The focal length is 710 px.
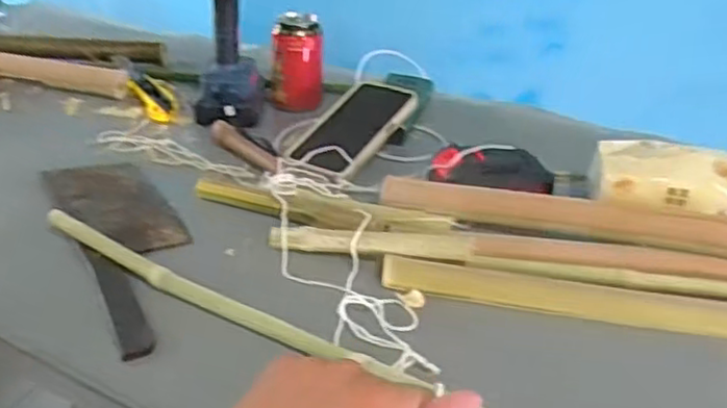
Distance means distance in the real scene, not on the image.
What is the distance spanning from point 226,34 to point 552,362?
52.4 centimetres

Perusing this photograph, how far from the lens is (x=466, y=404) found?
36.5cm

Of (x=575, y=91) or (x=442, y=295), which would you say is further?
(x=575, y=91)

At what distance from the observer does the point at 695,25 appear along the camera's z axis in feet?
4.223

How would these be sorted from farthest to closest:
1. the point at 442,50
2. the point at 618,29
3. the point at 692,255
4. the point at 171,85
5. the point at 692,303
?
1. the point at 442,50
2. the point at 618,29
3. the point at 171,85
4. the point at 692,255
5. the point at 692,303

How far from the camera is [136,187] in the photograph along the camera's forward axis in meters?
0.699

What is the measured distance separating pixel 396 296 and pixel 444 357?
0.252 ft

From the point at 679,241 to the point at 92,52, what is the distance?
79.6cm

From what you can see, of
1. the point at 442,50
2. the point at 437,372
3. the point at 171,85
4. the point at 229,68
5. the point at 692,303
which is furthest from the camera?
the point at 442,50

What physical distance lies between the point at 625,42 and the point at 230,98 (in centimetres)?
85.6

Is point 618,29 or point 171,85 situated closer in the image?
point 171,85

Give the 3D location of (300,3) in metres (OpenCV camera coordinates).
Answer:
(-0.147, -0.468, 1.664)

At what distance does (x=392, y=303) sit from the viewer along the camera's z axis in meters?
0.553

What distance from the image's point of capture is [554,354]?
51.3 centimetres

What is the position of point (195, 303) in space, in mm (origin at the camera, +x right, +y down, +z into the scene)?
(-127, 75, 539)

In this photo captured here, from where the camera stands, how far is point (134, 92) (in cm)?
91.0

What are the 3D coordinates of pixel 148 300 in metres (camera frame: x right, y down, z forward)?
(-0.163, 0.073, 0.539)

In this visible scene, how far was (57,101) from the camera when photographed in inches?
35.23

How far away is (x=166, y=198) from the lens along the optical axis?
0.689 metres

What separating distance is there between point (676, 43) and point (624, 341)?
0.959 m

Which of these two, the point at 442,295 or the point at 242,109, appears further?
the point at 242,109

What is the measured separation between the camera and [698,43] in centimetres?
129.3

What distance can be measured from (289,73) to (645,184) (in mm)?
443
